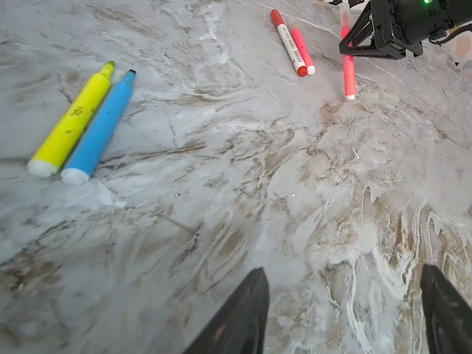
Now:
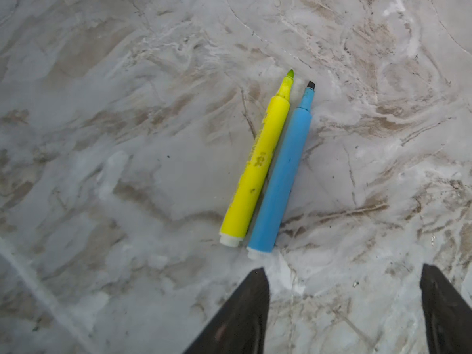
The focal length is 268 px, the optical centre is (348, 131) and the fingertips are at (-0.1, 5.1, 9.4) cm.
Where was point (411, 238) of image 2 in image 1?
[226, 164]
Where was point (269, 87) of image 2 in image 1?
[89, 73]
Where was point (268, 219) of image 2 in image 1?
[86, 150]
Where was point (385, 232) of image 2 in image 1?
[203, 162]
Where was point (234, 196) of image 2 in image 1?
[48, 137]
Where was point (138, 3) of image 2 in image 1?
out of view
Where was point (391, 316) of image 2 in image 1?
[210, 212]
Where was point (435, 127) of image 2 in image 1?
[243, 102]
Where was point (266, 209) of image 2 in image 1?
[85, 146]
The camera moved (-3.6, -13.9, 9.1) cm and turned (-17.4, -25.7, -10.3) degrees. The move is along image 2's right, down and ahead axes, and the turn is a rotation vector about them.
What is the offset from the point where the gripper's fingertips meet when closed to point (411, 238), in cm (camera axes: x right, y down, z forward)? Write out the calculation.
Match in image 1: (226, 164)
Lens distortion: small
With the camera's turn undone = (226, 164) rotated by (17.4, 25.7, 10.3) degrees = (357, 71)
Parallax in y = 71 - 238 = -167 px
Pixels from centre = 71 - 131 = -60 px
Depth = (focal length * move down - pixels from centre * move ahead) / parallax = (268 * (-13.9) - (-60) * 9.1) / (-167) = (-3725.2 - (-546)) / (-167) = -3179.2 / (-167) = 19.0 cm
Right of the camera: about 4.5 cm
Down from the camera: about 7.0 cm
From the fingertips = (right, down, depth) - fingertips = (4.5, 7.0, 19.0) - (-0.1, 5.1, 9.4) = (4.6, 1.9, 9.6) cm
Between the fingers? no
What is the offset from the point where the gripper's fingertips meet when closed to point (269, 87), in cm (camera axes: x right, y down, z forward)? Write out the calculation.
Match in image 1: (89, 73)
Lens distortion: small
With the camera's turn undone = (89, 73) rotated by (17.4, 25.7, 10.3) degrees = (260, -25)
Parallax in y = -25 - 87 = -112 px
Pixels from centre = -25 - 131 = -156 px
Depth = (focal length * move down - pixels from centre * move ahead) / parallax = (268 * (-13.9) - (-156) * 9.1) / (-112) = (-3725.2 - (-1419.6)) / (-112) = -2305.6 / (-112) = 20.6 cm
Right of the camera: about -6.1 cm
Down from the camera: about -3.2 cm
From the fingertips = (right, down, depth) - fingertips = (-6.1, -3.2, 20.6) - (-0.1, 5.1, 9.4) = (-6.0, -8.3, 11.2) cm
Between the fingers? no
